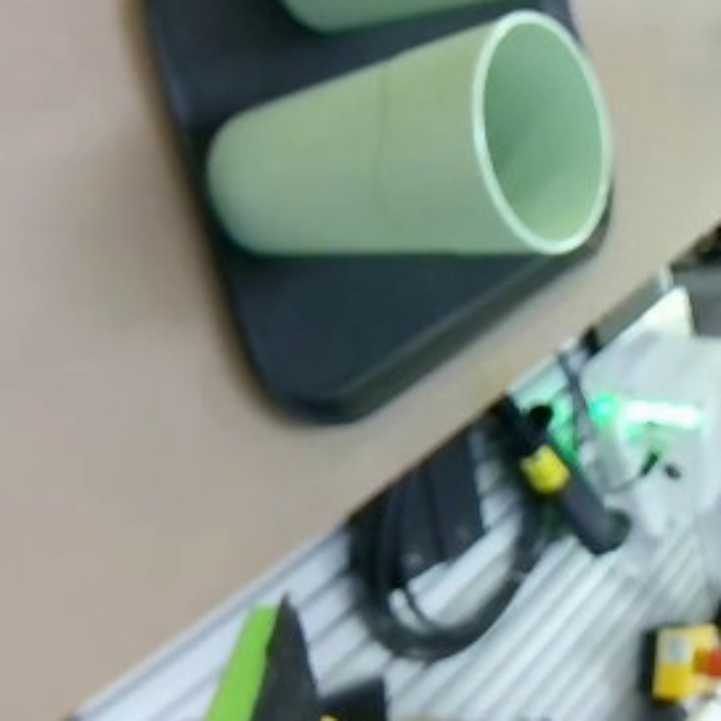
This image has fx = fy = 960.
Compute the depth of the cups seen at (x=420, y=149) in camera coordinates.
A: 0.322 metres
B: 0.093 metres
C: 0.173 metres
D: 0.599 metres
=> A
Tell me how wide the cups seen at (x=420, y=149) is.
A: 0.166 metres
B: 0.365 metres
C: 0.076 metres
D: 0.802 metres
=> C
